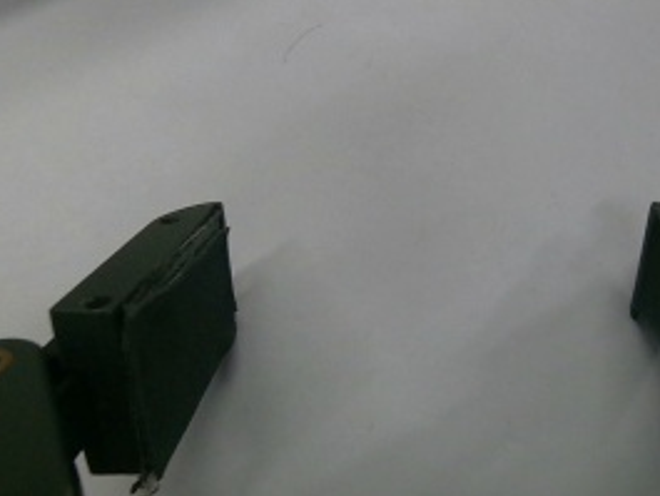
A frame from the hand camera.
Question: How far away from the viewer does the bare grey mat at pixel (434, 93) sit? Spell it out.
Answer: Thirteen centimetres

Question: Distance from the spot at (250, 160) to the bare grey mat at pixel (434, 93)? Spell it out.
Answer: Five centimetres

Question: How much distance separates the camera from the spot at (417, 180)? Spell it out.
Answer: Twelve centimetres

